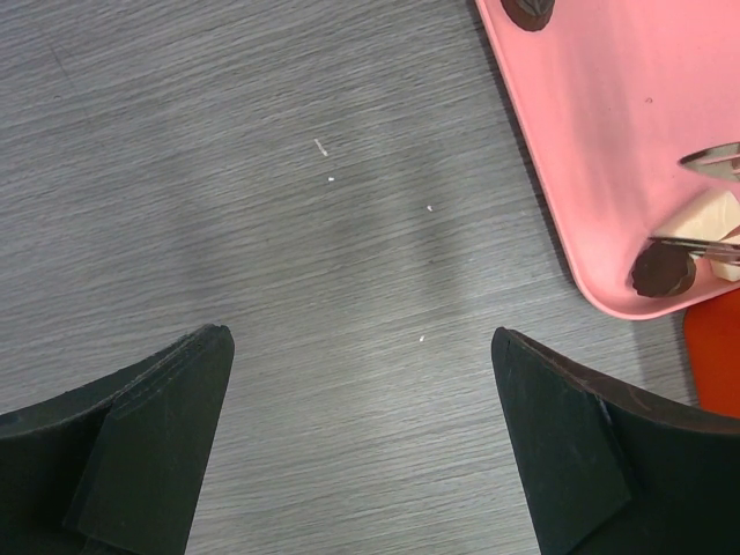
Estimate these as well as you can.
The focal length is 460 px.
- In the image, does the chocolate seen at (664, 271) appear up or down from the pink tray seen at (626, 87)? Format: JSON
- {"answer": "down"}
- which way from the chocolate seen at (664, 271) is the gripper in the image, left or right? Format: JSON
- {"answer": "left"}
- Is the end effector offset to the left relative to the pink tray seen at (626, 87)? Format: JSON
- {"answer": true}
